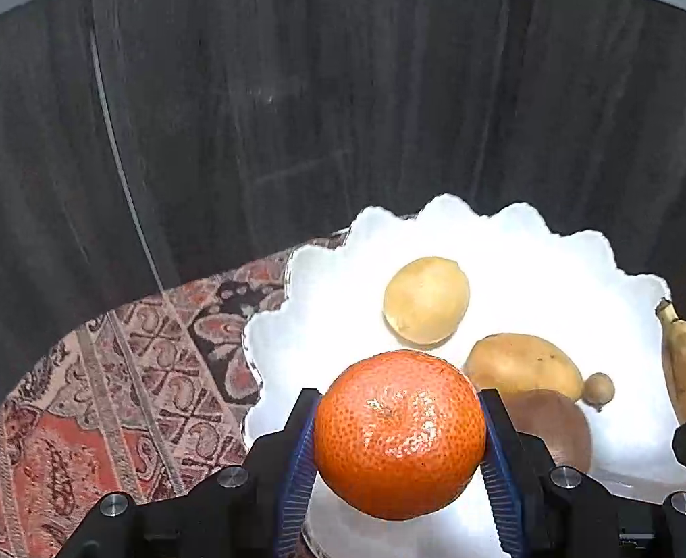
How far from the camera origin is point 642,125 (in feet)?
1.02

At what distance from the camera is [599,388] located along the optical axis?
0.23 m

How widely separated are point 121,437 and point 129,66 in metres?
0.27

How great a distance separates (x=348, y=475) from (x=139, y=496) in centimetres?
19.4

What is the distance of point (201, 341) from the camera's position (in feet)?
0.97

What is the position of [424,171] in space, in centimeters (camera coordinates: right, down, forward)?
(10.1, -13.7, 50.9)

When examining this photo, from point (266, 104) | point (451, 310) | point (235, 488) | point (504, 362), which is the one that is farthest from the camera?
point (266, 104)

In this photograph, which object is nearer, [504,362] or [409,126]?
[504,362]

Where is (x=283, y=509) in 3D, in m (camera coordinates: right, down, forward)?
(-0.012, 0.043, 0.070)

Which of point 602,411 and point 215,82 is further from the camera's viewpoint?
point 215,82

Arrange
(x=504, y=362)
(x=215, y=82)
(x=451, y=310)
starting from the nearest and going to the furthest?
(x=504, y=362)
(x=451, y=310)
(x=215, y=82)

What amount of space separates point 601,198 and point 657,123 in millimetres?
114

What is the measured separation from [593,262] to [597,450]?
0.14 metres

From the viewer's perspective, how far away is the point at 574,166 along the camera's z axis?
40.6cm

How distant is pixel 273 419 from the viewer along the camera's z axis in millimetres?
191

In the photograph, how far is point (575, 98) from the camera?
37.0 cm

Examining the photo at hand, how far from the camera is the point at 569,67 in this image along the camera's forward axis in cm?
36.0

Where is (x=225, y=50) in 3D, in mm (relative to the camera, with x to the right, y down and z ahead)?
(-105, -191, 304)

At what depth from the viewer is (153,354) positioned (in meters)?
0.29

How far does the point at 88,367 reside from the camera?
10.82 inches

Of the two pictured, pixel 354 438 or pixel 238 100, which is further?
pixel 238 100

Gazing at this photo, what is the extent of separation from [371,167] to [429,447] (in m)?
0.41

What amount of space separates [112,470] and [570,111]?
0.53m
